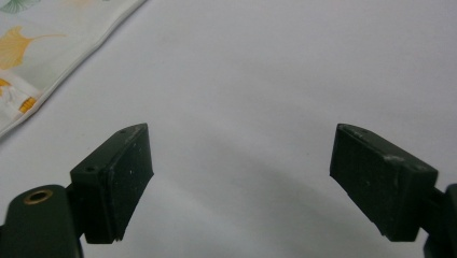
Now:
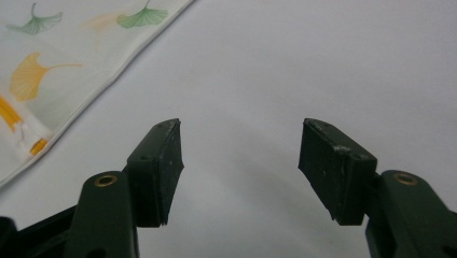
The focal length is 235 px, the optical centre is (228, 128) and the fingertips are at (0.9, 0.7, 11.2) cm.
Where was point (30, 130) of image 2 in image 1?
[18, 90]
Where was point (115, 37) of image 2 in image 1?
[97, 9]
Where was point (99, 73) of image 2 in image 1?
[83, 40]
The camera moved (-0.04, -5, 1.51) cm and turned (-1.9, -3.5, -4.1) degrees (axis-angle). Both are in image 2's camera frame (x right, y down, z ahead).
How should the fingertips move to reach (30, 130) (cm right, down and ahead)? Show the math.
Match in image 1: (18, 90)
Lens distortion: small
Without the rotation = (18, 90) rotated by (1.9, 3.5, 4.1) degrees = (45, 70)
Parallax in y = 70 - 130 = -60 px
Pixels from centre = 70 - 128 = -58 px
Depth = (focal length · move down - pixels from centre · move ahead) / parallax = (235 · (-5) - (-58) · 1.51) / (-60) = (-1175 - (-87.58)) / (-60) = -1087.42 / (-60) = 18.1 cm
Right of the camera ≈ -15.4 cm
Down from the camera ≈ 0.1 cm
Offset = (right, down, depth) - fingertips = (-15.4, 0.1, 18.1) - (0.9, 0.7, 11.2) = (-16.3, -0.6, 6.9) cm
Is that point where the fingertips would close? no
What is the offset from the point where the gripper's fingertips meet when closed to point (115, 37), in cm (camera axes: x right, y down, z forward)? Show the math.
Match in image 1: (97, 9)
Lens distortion: small
Without the rotation = (97, 9) rotated by (1.9, 3.5, 4.1) degrees = (122, -6)
Parallax in y = -6 - 37 = -43 px
Pixels from centre = -6 - 128 = -134 px
Depth = (focal length · move down - pixels from centre · move ahead) / parallax = (235 · (-5) - (-134) · 1.51) / (-43) = (-1175 - (-202.34)) / (-43) = -972.66 / (-43) = 22.6 cm
Right of the camera ≈ -10.9 cm
Down from the camera ≈ -9.0 cm
Offset = (right, down, depth) - fingertips = (-10.9, -9.0, 22.6) - (0.9, 0.7, 11.2) = (-11.8, -9.7, 11.4) cm
Is that point where the fingertips would close? no
